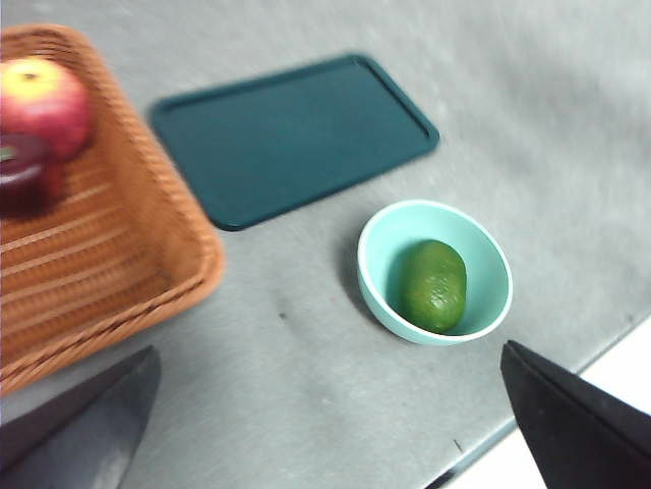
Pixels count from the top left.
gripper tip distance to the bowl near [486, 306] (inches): 10.3
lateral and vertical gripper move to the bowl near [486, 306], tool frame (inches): right: 4.6, down: 3.8
